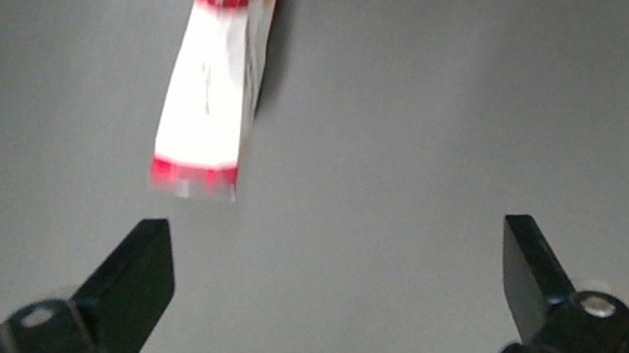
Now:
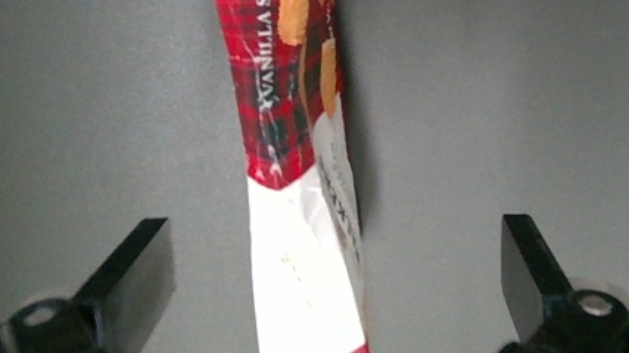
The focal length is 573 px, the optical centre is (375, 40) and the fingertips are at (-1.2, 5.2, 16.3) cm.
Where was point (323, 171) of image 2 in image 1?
[248, 32]
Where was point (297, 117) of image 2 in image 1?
out of view
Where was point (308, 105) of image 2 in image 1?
out of view
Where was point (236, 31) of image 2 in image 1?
out of view
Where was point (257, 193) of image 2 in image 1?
[198, 13]
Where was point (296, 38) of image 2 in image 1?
out of view
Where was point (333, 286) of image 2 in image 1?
[229, 107]
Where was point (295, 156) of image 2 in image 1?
out of view
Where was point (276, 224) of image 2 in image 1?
[205, 40]
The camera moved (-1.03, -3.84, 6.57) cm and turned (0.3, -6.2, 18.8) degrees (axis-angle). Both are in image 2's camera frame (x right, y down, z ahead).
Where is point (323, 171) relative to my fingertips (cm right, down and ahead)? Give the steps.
Match in image 1: (248, 32)
Lens distortion: small
With the camera's turn undone = (248, 32) rotated by (-0.3, 6.2, -18.8) degrees = (315, 66)
Disparity in y = 66 - 171 = -105 px
Pixels from centre = 66 - 40 = 26 px
Depth = (focal length * move down - pixels from centre * move ahead) / disparity = (573 * (-3.84) - 26 * 6.57) / (-105) = (-2200.32 - 170.82) / (-105) = -2371.14 / (-105) = 22.6 cm
Right of the camera = (x - centre x) * depth / focal length = (323 - 375) * 22.6 / 573 = -2.1 cm
Down from the camera = (y - centre y) * depth / focal length = (171 - 40) * 22.6 / 573 = 5.2 cm
From the fingertips = (right, down, depth) - fingertips = (-2.1, 5.2, 22.6) - (-1.2, 5.2, 16.3) = (-0.9, 0.0, 6.3) cm
Between the fingers? no
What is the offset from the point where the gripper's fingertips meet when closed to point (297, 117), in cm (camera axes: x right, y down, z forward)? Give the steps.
Match in image 1: out of view, so can't triangulate
Estimated depth ≈ 18.6 cm
Right of the camera = (x - centre x) * depth / focal length = (297 - 375) * 18.6 / 573 = -2.5 cm
Down from the camera = (y - centre y) * depth / focal length = (117 - 40) * 18.6 / 573 = 2.5 cm
From the fingertips = (right, down, depth) - fingertips = (-2.5, 2.5, 18.6) - (-1.2, 5.2, 16.3) = (-1.3, -2.7, 2.3) cm
Between the fingers? no
